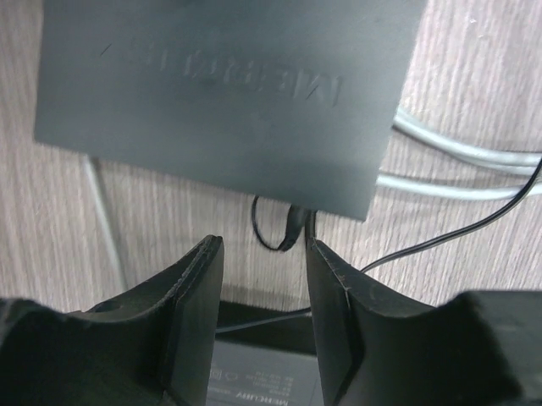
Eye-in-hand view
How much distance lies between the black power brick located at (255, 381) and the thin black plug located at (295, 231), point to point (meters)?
Around 0.095 m.
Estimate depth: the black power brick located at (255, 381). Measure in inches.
Around 7.3 in.
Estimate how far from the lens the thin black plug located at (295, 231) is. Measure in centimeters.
Around 15.6 cm.
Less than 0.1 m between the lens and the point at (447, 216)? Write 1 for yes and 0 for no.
0
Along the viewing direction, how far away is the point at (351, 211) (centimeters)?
Around 14.6 cm.
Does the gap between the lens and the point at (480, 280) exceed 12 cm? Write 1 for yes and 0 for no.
1
